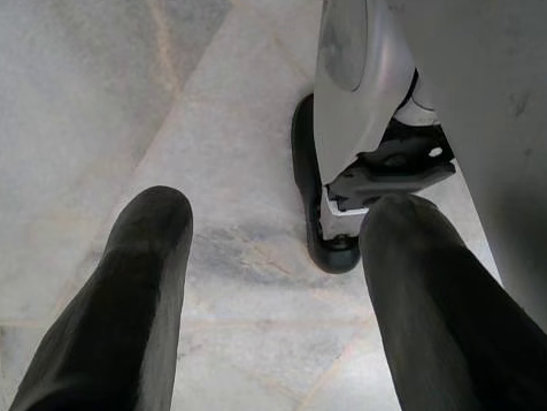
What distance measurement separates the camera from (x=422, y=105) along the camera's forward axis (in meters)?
0.206

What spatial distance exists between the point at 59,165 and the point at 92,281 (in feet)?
1.685

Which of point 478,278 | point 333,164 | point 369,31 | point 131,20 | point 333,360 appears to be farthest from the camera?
point 333,360

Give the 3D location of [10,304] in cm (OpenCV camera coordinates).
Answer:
(-32.6, 12.3, 55.8)

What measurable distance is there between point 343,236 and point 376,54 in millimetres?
313

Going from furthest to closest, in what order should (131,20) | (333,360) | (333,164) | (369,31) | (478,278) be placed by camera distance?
(333,360) → (131,20) → (333,164) → (369,31) → (478,278)

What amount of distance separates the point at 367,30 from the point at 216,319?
43.9 cm

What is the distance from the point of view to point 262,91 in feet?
1.695

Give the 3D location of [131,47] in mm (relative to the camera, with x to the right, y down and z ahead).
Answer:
(-157, -174, 505)

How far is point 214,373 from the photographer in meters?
0.575

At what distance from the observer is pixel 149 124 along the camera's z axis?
1.709 feet

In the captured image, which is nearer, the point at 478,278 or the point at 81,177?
the point at 478,278

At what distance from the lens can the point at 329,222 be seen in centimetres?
46.6

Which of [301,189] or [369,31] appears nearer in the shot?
[369,31]

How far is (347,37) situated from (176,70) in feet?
1.102

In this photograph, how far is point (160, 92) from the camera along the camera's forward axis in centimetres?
51.5

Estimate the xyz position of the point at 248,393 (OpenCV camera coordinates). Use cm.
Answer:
(-3.2, 23.4, 58.1)

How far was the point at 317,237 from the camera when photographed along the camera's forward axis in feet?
1.673

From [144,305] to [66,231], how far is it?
0.532m

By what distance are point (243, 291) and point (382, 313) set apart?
1.554 ft

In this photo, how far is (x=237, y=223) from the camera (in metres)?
0.544

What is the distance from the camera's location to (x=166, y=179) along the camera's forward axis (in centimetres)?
53.3

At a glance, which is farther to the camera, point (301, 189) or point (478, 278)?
point (301, 189)
